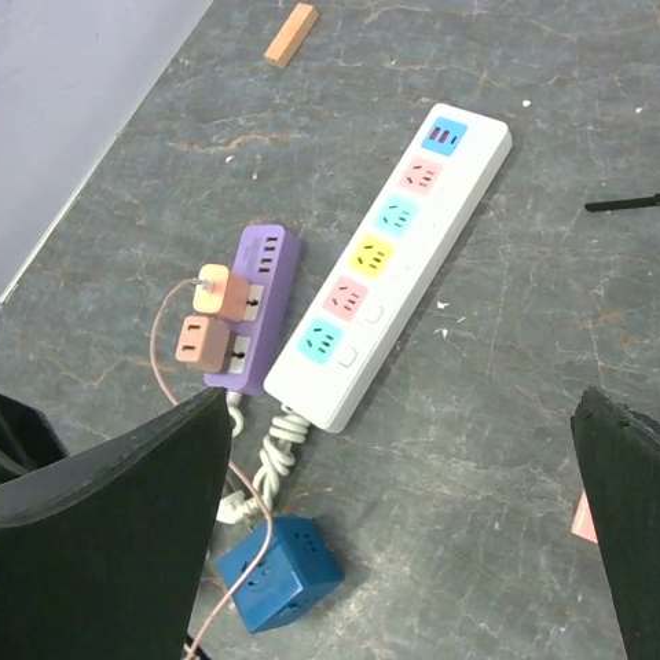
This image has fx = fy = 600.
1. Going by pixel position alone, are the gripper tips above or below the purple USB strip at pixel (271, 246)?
below
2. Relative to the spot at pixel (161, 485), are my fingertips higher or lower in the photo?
higher
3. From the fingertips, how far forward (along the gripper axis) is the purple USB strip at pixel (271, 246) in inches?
13.0 in
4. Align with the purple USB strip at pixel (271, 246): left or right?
left
